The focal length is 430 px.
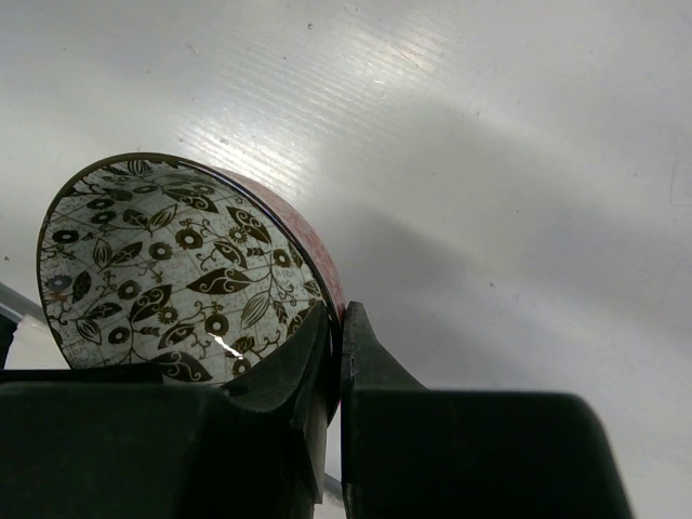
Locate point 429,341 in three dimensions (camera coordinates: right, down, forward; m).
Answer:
(0.048, 0.054, 0.276)

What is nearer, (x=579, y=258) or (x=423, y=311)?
(x=579, y=258)

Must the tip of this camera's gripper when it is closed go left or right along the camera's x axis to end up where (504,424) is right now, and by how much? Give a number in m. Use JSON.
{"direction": "right", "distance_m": 0.017}

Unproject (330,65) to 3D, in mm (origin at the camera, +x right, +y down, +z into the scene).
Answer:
(-14, -110, 242)

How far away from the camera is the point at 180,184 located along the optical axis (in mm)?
153

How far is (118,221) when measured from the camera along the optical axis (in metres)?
0.16

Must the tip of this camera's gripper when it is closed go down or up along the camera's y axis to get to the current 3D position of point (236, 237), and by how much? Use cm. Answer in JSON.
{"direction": "up", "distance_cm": 2.7}

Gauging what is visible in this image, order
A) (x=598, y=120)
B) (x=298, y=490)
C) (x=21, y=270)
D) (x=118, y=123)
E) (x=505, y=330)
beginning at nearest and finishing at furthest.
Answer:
(x=298, y=490) → (x=598, y=120) → (x=505, y=330) → (x=118, y=123) → (x=21, y=270)

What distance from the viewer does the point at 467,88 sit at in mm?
229

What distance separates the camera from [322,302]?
0.14 meters

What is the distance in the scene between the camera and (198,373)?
0.606 feet

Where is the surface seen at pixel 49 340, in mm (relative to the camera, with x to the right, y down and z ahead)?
(-251, 67, 345)

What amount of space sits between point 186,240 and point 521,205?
0.18 metres

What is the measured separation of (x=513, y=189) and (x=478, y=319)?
8.2 centimetres

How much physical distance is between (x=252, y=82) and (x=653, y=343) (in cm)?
28.1

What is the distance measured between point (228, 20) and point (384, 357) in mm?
237

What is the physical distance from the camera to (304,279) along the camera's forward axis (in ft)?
0.55

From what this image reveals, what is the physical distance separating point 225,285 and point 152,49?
176 millimetres

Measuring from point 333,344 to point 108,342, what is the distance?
117 mm

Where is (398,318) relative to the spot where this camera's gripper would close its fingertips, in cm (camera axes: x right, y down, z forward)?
(3.3, 2.1, 12.7)

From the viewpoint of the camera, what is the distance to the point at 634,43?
0.21m

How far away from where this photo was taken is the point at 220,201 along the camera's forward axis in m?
0.16

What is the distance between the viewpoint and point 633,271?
23.6 cm

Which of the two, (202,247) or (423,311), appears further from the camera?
(423,311)

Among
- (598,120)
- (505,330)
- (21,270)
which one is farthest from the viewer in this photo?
(21,270)

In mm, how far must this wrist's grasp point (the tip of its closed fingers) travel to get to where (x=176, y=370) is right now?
84

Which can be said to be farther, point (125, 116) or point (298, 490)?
point (125, 116)
